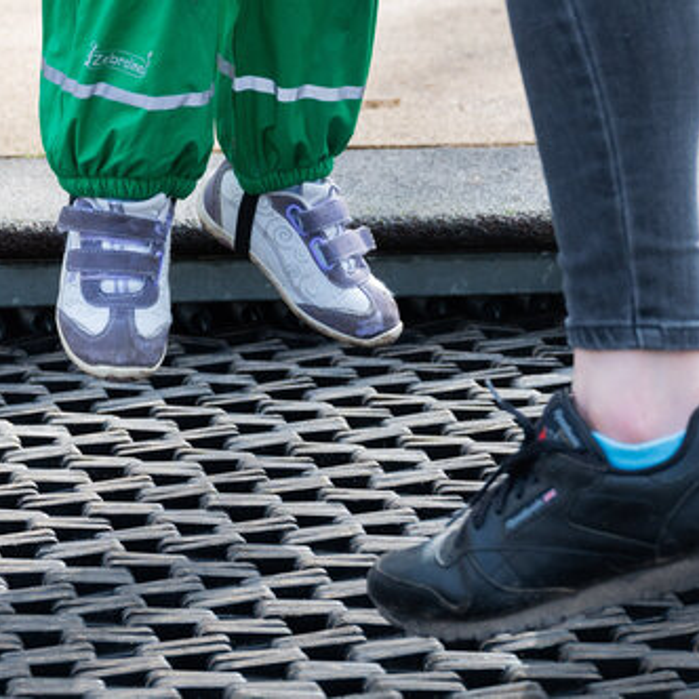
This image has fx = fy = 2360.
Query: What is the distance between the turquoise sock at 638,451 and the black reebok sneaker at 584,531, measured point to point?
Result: ~0.2 ft
